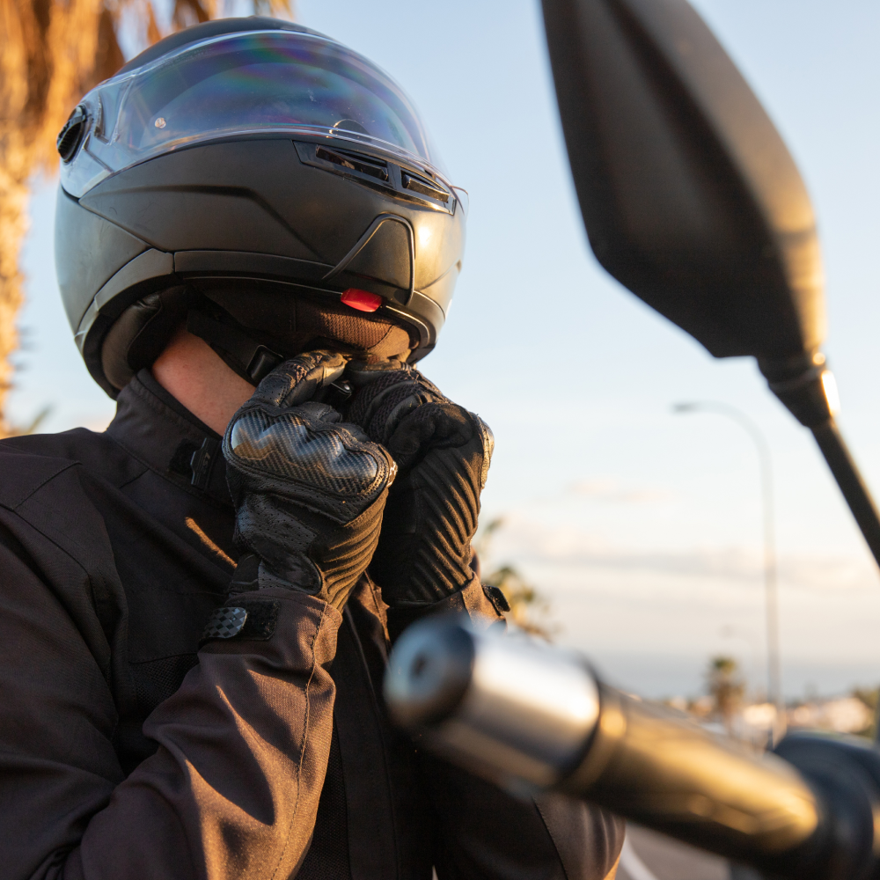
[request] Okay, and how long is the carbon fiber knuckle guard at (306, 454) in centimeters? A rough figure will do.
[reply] Around 11 centimetres, longest side.
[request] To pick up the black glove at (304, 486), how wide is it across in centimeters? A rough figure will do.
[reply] I'd say 11 centimetres.
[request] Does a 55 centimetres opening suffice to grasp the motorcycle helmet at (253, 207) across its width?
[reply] yes
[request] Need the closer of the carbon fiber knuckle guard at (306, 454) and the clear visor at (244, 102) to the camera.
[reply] The carbon fiber knuckle guard is the nearer one.
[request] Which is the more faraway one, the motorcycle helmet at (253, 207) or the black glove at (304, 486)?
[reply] Farther: the motorcycle helmet
